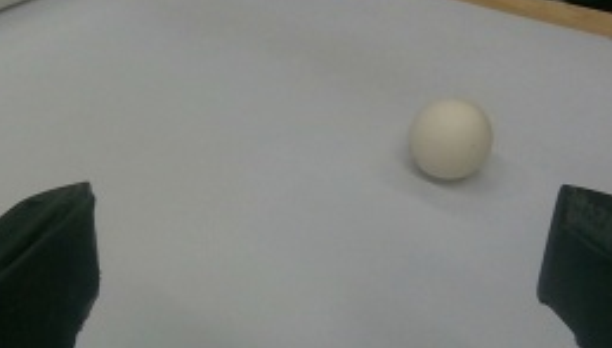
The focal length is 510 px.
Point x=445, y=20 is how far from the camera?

0.410m

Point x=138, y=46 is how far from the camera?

0.372m

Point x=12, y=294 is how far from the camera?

0.059m

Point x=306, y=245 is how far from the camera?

0.231m

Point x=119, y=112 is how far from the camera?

0.307m

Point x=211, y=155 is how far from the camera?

0.278m

